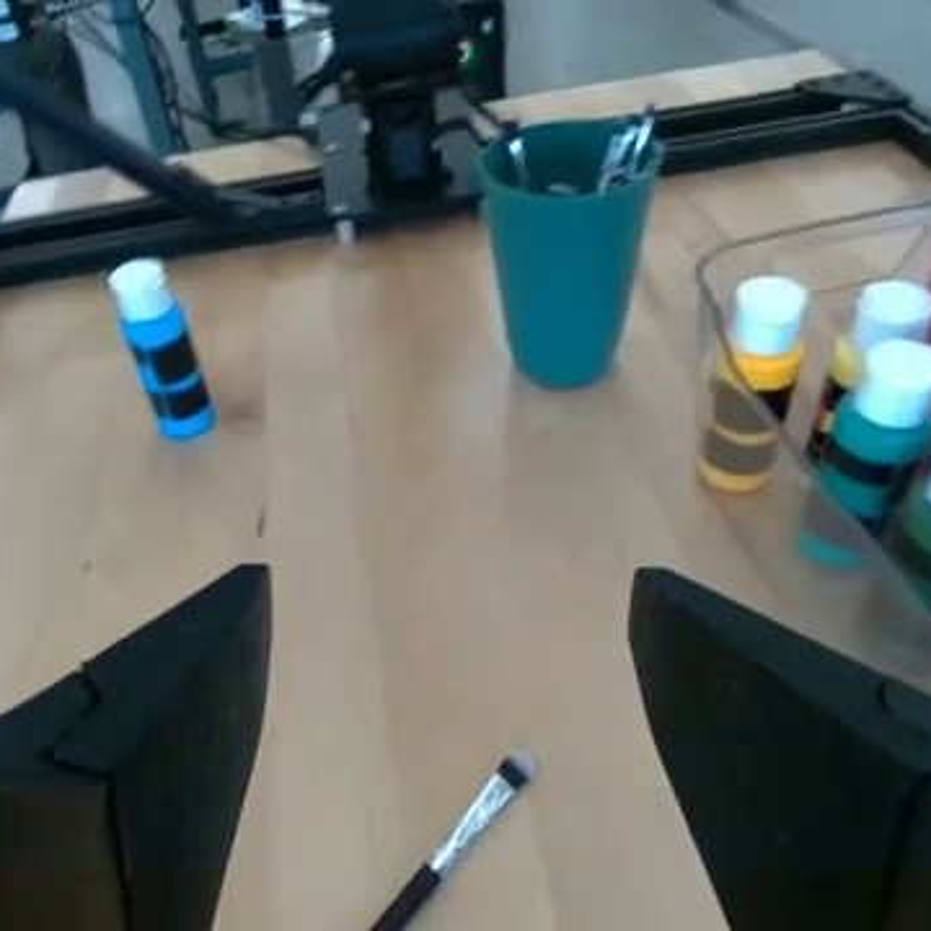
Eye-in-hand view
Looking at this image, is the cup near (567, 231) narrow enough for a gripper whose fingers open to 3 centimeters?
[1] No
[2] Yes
1
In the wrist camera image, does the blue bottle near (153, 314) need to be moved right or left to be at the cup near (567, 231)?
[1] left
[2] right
2
